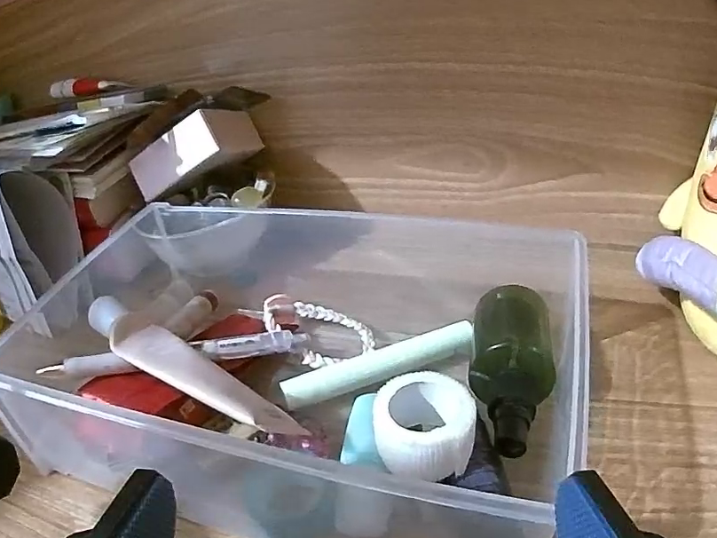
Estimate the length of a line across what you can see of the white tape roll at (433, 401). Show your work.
Actual span ≈ 3.8 cm
Edges: (372, 419), (474, 431)
Span in the image = √((474 - 372)² + (431 - 419)²) = 103 px
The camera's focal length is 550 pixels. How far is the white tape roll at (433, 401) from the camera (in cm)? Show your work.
Depth = focal length × actual span / span in the image = 550 × 3.8 / 103 = 20.3 cm
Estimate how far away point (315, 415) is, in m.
0.279
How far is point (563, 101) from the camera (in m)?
0.325
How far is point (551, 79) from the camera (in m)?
0.318
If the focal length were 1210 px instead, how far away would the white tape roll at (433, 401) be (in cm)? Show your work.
Depth = focal length × actual span / span in the image = 1210 × 3.8 / 103 = 44.6 cm
